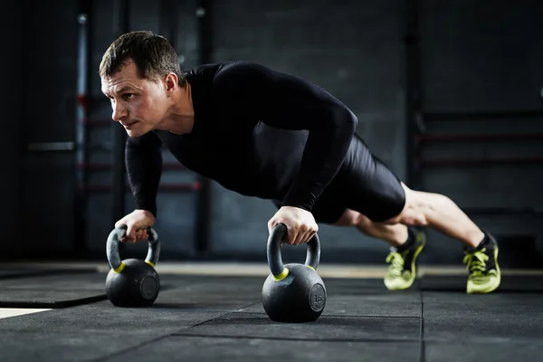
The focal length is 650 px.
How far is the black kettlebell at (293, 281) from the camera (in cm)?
171.0
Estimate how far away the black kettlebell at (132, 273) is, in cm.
209.4
